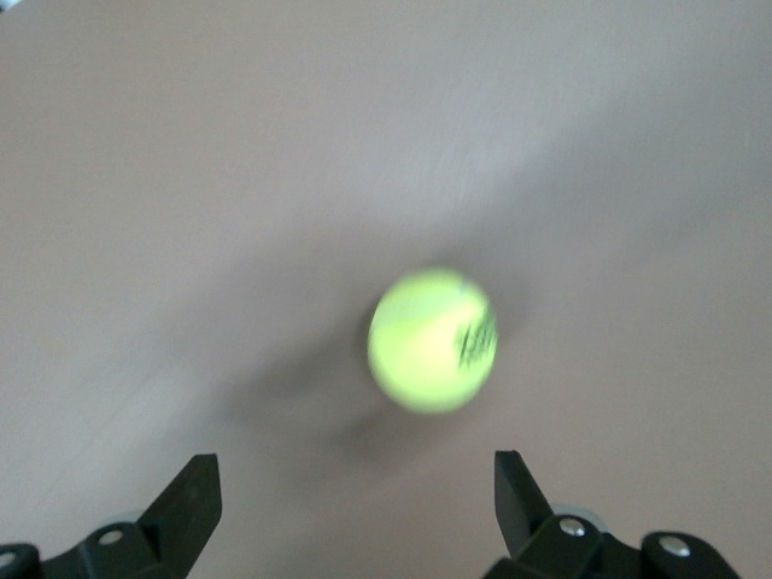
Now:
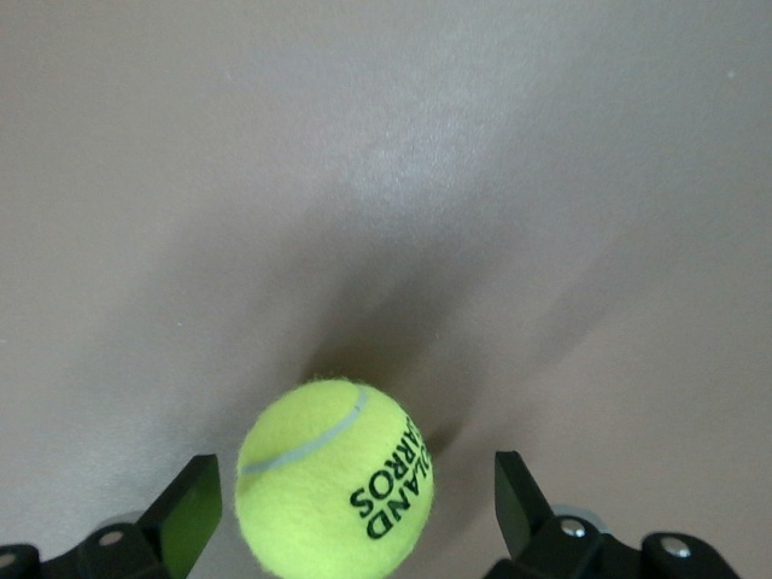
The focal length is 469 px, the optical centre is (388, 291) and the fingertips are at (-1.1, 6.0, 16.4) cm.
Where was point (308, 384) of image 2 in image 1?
[422, 272]
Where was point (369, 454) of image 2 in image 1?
[466, 320]
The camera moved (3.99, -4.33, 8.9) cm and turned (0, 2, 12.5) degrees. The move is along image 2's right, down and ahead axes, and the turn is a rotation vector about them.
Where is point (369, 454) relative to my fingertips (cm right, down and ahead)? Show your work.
In image 1: (466, 320)
Lens distortion: small
Corrected for the turn = (466, 320) rotated by (0, -2, -12.5) degrees = (454, 304)
Shift in y = 304 - 454 = -150 px
Pixels from centre = 304 - 291 = 13 px
Depth = (focal length * move down - pixels from centre * move ahead) / shift = (469 * (-4.33) - 13 * 8.9) / (-150) = (-2030.77 - 115.7) / (-150) = -2146.47 / (-150) = 14.3 cm
Right of the camera = (x - centre x) * depth / focal length = (369 - 388) * 14.3 / 469 = -0.6 cm
Down from the camera = (y - centre y) * depth / focal length = (454 - 291) * 14.3 / 469 = 5.0 cm
Offset = (right, down, depth) - fingertips = (-0.6, 5.0, 14.3) - (-1.1, 6.0, 16.4) = (0.5, -1.0, -2.1) cm
Between the fingers? maybe
